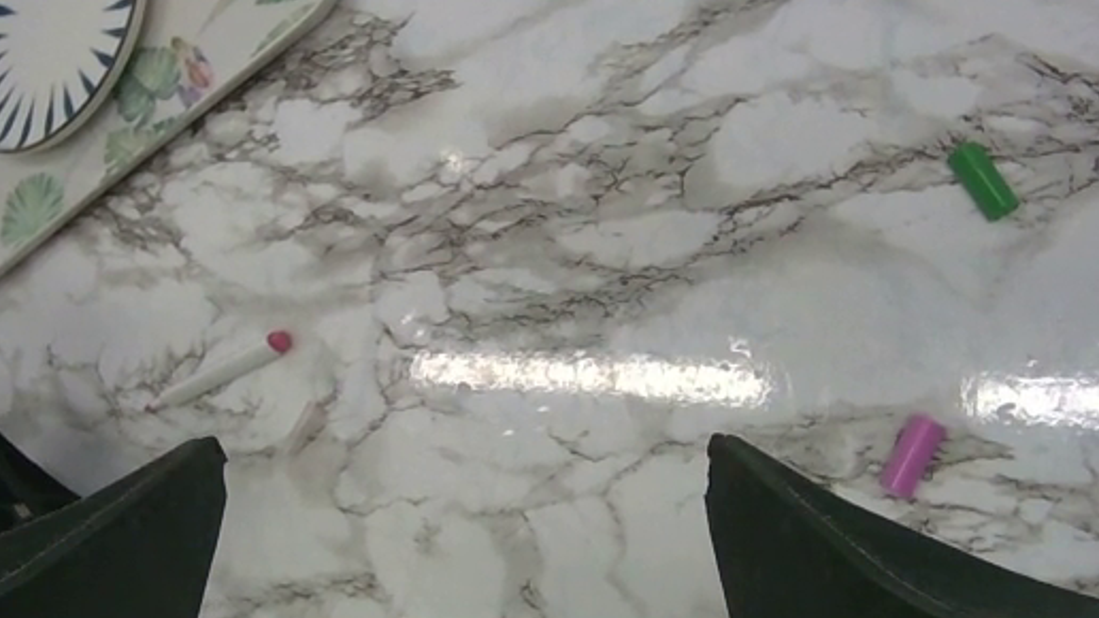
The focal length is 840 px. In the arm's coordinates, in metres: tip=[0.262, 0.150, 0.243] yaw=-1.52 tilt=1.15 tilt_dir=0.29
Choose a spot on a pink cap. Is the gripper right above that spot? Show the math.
Pink cap: at (923, 433)
Where the gripper would land: (737, 499)
Error right in the image ~ 0.072 m
Error up in the image ~ 0.021 m
Image right, in the arm's axes = (cos(yaw), sin(yaw)) = (cos(-1.52), sin(-1.52)) = (0.051, -0.999)
Image up, in the arm's axes = (-sin(yaw), cos(yaw)) = (0.999, 0.051)
Move = error right * image right + error up * image up = 0.072 * (0.051, -0.999) + 0.021 * (0.999, 0.051) = (0.025, -0.071) m
Target = tip + move = (0.262, 0.150) + (0.025, -0.071) = (0.287, 0.079) m
Length of the move = sqrt(0.025**2 + (-0.071)**2) = 0.075 m
Lined up (within 0.02 m)? 0.075 >= 0.02, so no
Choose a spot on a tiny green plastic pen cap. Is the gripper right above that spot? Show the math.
Tiny green plastic pen cap: at (970, 160)
Where the gripper would land: (737, 499)
Error right in the image ~ 0.100 m
Error up in the image ~ 0.125 m
Image right, in the arm's axes = (cos(yaw), sin(yaw)) = (cos(-1.52), sin(-1.52)) = (0.051, -0.999)
Image up, in the arm's axes = (-sin(yaw), cos(yaw)) = (0.999, 0.051)
Move = error right * image right + error up * image up = 0.100 * (0.051, -0.999) + 0.125 * (0.999, 0.051) = (0.130, -0.094) m
Target = tip + move = (0.262, 0.150) + (0.130, -0.094) = (0.392, 0.056) m
Length of the move = sqrt(0.130**2 + (-0.094)**2) = 0.160 m
Lined up (within 0.02 m)? 0.160 >= 0.02, so no
